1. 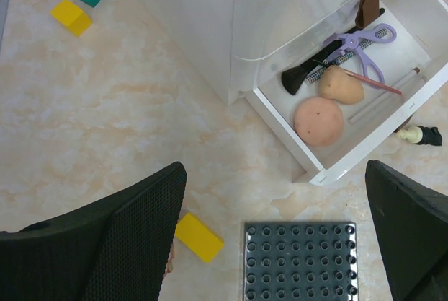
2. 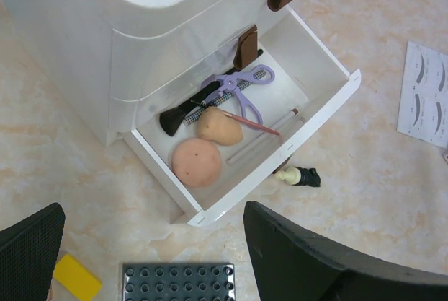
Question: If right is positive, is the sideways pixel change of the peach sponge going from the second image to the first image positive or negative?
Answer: Positive

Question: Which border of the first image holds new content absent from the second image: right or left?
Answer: Left

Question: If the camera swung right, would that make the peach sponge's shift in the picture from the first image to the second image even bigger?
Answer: Yes

